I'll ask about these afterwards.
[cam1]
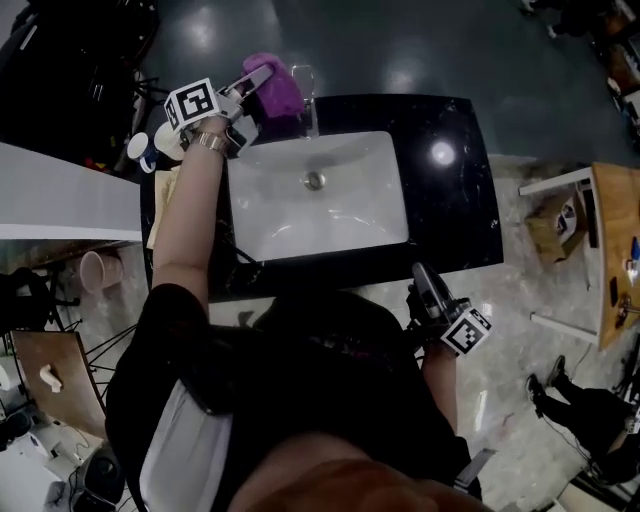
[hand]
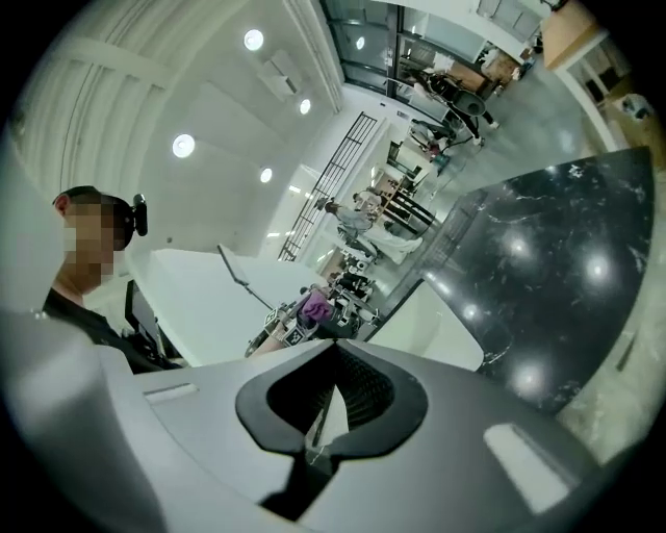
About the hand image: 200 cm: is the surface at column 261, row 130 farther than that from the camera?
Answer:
yes
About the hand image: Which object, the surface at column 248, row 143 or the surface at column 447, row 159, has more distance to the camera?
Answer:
the surface at column 248, row 143
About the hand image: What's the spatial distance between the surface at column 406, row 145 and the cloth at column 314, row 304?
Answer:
635 cm
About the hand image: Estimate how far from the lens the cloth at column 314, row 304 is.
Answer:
46 cm
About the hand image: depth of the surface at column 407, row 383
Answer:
5 cm
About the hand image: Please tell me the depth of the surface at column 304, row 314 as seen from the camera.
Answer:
46 cm
